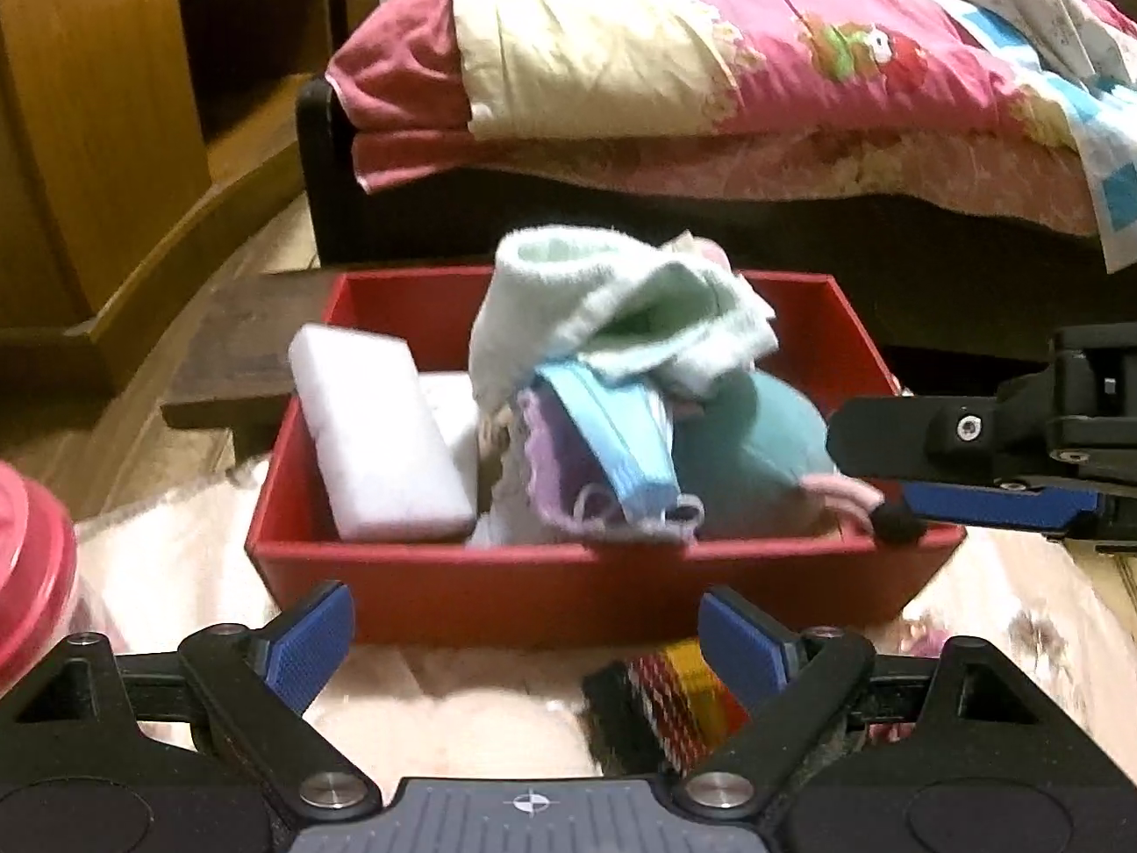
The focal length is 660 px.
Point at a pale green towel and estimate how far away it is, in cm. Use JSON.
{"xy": [617, 302], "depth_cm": 24.6}
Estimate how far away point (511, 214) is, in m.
0.477
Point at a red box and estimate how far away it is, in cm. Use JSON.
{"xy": [417, 595], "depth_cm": 23.8}
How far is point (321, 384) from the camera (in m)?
0.263
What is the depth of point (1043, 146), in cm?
39.2
